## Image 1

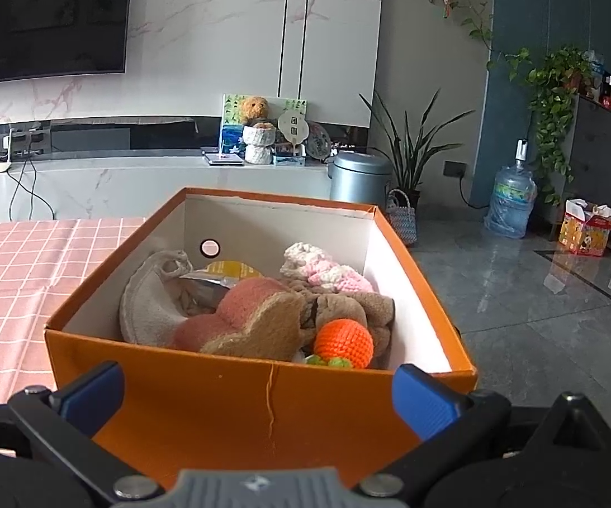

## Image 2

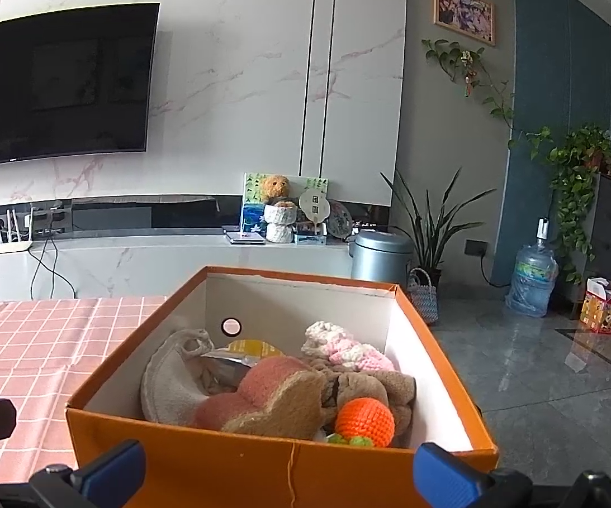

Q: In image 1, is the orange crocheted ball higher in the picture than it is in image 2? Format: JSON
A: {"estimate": "yes"}
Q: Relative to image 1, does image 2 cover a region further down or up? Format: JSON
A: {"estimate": "up"}
